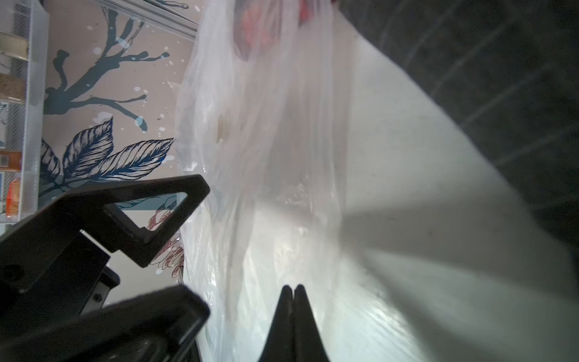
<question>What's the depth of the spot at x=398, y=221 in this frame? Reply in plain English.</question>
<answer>Around 88mm.</answer>
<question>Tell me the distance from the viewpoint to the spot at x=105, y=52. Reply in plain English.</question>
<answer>About 549mm.</answer>
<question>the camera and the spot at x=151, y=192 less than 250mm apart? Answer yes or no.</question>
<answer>Yes</answer>
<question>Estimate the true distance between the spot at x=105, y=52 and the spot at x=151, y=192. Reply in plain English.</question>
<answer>Just about 671mm.</answer>
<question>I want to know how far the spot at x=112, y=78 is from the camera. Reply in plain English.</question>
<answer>Estimated at 562mm.</answer>
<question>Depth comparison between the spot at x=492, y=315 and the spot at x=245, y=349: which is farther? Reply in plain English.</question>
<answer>I think the spot at x=245, y=349.</answer>
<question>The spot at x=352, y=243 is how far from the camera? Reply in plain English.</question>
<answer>The spot at x=352, y=243 sits about 107mm away.</answer>
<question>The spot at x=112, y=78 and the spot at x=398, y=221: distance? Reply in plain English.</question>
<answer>Straight line: 768mm.</answer>
